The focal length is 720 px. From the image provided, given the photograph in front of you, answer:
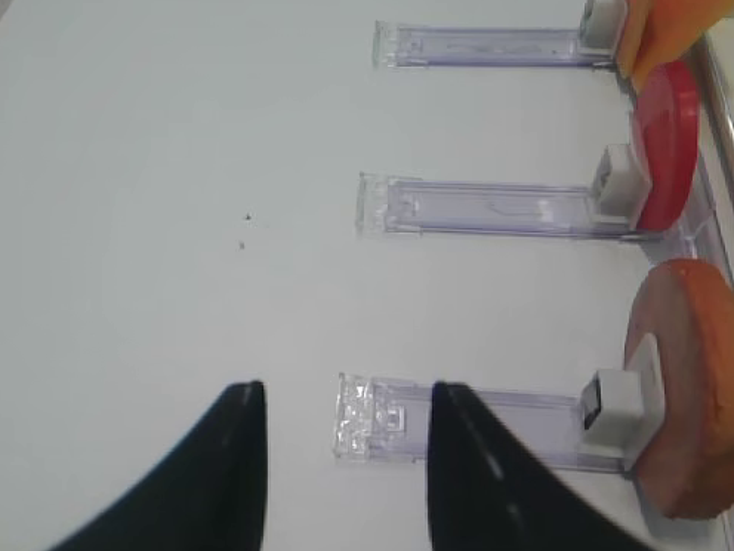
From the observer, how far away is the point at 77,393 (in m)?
0.328

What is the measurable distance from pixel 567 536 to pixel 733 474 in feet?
0.574

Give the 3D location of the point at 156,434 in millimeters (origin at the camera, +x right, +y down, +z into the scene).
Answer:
(-91, 69, 316)

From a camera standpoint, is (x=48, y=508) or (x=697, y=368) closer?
(x=697, y=368)

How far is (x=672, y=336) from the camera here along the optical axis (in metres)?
0.250

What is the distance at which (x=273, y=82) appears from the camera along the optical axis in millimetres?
437

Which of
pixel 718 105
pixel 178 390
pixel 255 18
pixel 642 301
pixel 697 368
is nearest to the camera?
pixel 697 368

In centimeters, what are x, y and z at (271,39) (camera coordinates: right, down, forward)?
(-6.1, -15.2, 45.9)

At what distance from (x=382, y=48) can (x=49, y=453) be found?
296mm

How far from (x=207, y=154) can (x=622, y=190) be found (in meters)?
0.221

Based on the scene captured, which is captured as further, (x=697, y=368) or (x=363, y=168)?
(x=363, y=168)

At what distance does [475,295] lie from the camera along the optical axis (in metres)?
0.343

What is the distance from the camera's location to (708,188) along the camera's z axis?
35.4cm

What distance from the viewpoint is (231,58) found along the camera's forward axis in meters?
0.450

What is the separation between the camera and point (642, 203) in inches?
12.82

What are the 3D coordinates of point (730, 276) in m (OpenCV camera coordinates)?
(0.161, 0.000, 0.330)

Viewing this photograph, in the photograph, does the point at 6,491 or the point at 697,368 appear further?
the point at 6,491

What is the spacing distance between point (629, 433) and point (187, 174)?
0.261m

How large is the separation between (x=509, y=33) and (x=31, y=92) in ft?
0.980

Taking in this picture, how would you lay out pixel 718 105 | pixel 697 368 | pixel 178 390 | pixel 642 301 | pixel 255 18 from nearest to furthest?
pixel 697 368
pixel 642 301
pixel 178 390
pixel 718 105
pixel 255 18

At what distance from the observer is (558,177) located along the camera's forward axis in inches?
14.97

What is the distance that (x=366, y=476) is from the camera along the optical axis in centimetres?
29.8

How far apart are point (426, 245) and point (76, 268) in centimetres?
17.9
